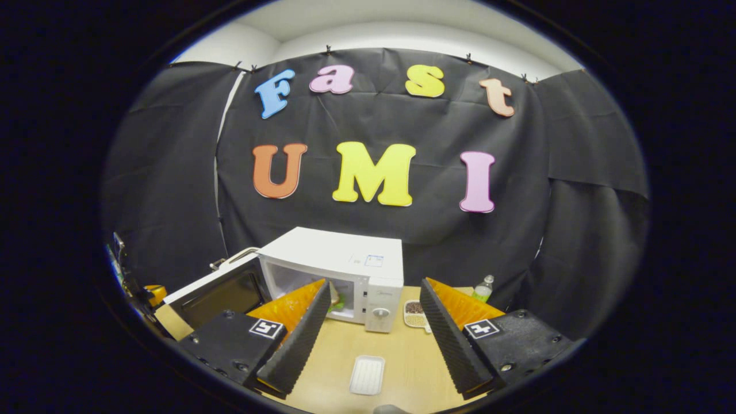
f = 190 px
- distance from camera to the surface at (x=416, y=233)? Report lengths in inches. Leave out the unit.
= 31.3
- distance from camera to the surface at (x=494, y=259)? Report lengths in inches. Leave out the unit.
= 29.6
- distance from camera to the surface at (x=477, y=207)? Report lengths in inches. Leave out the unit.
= 28.5
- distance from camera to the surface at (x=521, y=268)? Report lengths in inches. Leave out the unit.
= 28.7
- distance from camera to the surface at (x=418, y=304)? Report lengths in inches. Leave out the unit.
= 23.3
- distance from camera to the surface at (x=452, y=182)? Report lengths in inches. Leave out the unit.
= 29.2
